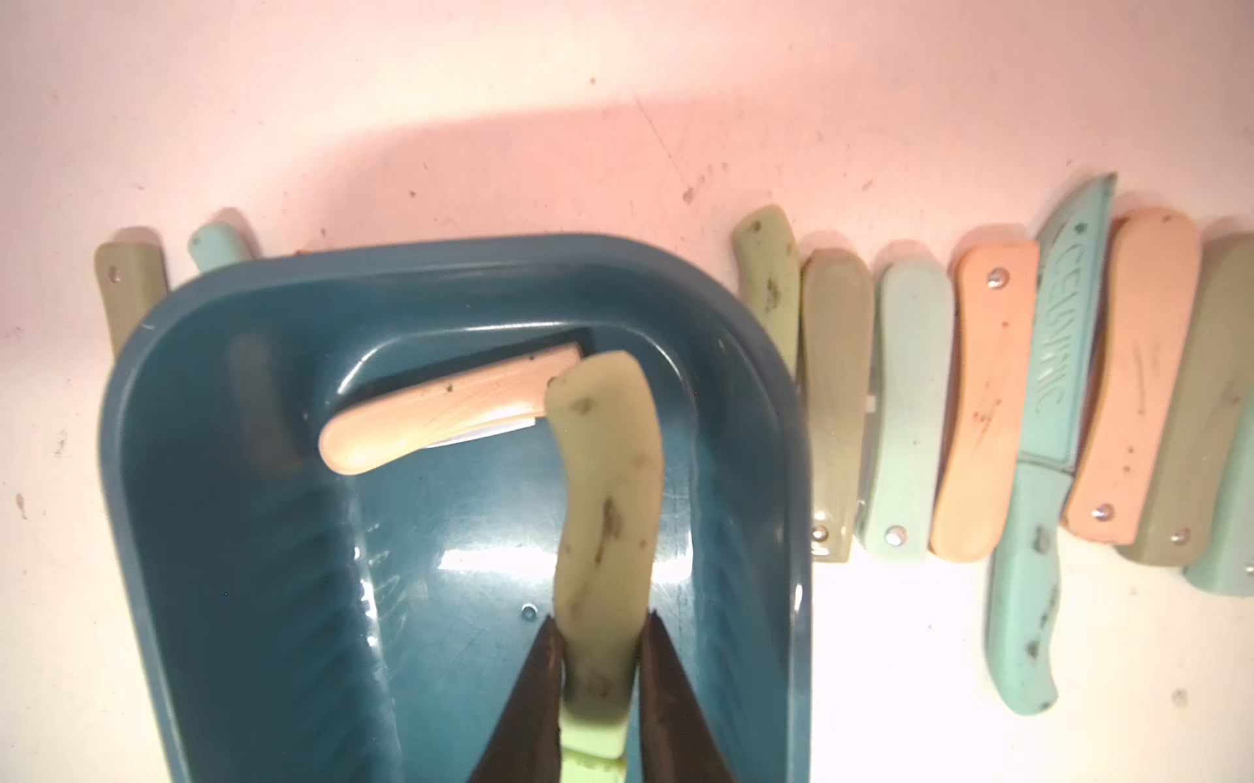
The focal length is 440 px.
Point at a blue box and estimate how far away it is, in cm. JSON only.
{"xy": [202, 406], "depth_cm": 12.6}
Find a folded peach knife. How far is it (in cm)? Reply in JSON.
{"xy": [434, 413], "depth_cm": 15.4}
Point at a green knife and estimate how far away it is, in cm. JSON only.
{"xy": [608, 487], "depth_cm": 8.1}
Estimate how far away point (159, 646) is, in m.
0.12
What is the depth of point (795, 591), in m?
0.11
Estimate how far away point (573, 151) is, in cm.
15.1
